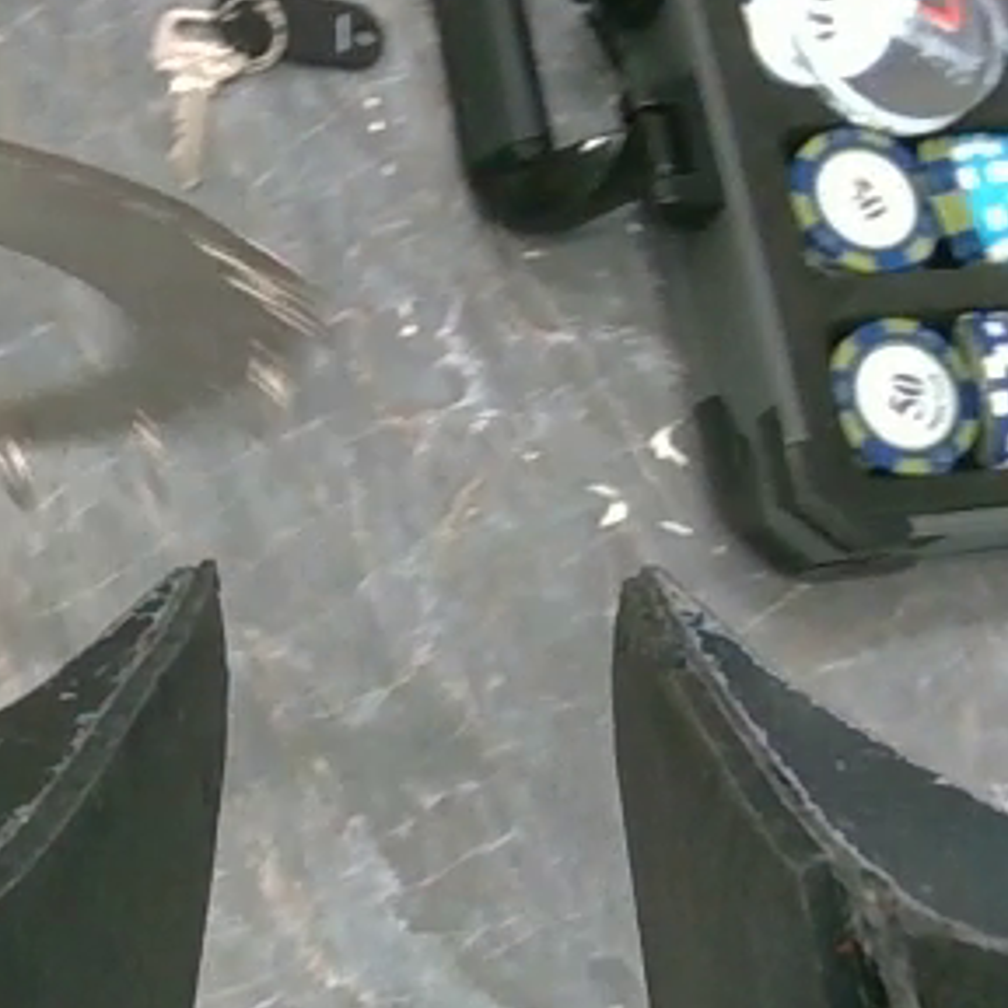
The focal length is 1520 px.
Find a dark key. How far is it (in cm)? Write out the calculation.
Pixel: (281, 26)
Endpoints: (219, 17), (381, 42)
Size in pixels = sqrt((381 - 219)^2 + (42 - 17)^2) = 164 px
Physical size ≈ 4.5 cm
Distance = focal length * physical size / size in pixels = 1520 * 4.5 / 164 = 41.7 cm
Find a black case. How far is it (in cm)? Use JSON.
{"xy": [694, 159], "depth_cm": 37.5}
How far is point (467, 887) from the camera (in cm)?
35.7
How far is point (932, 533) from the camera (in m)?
0.353
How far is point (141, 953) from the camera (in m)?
0.101
